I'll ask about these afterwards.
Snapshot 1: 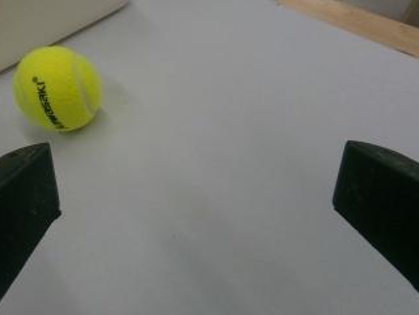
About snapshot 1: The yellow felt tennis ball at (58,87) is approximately 6.4cm in width.
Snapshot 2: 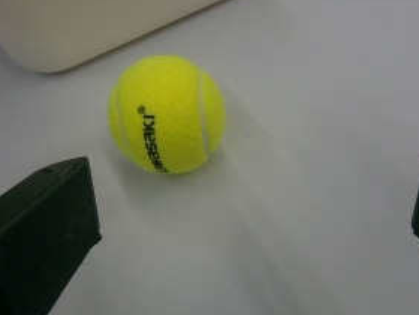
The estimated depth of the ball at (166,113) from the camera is 16.0cm.
